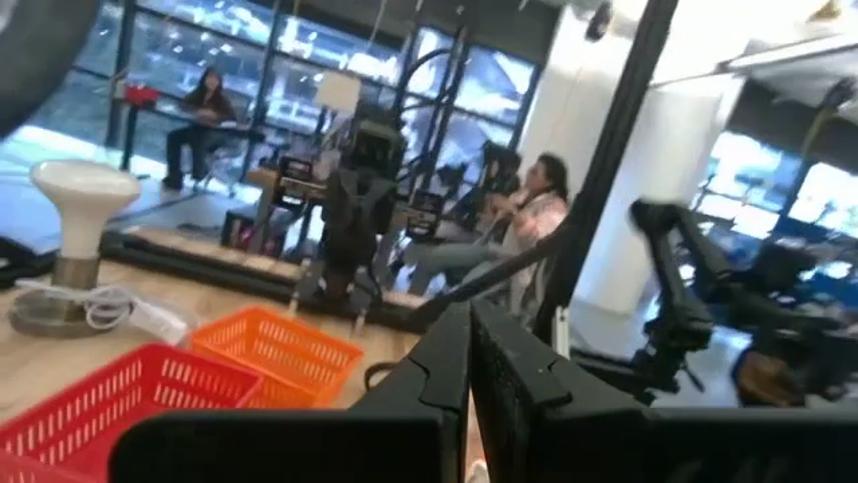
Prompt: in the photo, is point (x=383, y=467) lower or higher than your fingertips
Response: lower

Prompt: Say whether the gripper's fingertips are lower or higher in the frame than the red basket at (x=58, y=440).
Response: higher

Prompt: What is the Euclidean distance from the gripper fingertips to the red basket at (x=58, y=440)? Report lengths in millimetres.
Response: 361

